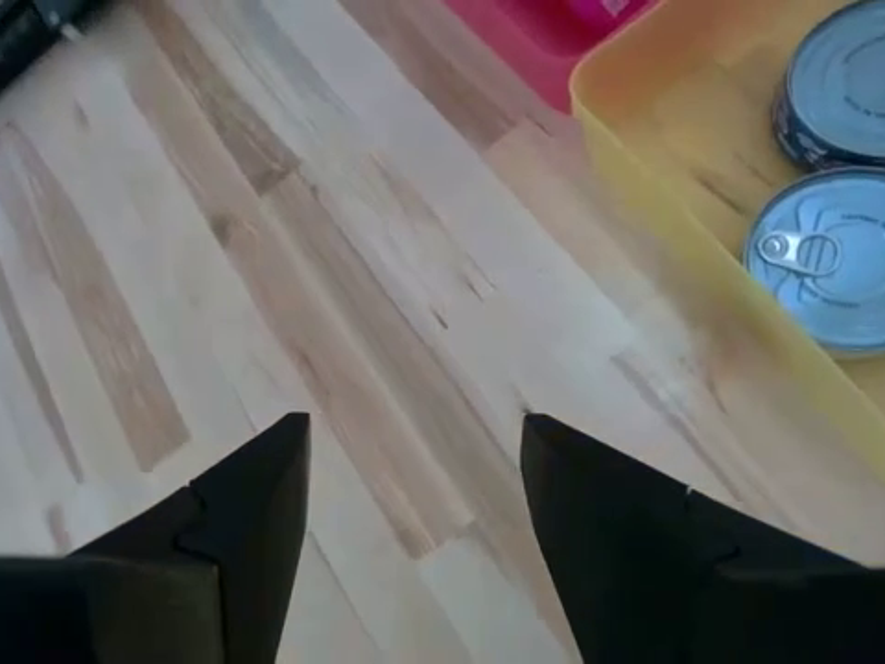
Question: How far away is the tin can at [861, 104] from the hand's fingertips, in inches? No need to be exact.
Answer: 12

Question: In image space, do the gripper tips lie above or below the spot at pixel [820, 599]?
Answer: above

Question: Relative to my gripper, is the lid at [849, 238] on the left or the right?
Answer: right

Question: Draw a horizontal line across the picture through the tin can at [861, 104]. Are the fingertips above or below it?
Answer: below

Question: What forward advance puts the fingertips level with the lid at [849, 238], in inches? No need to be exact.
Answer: 7

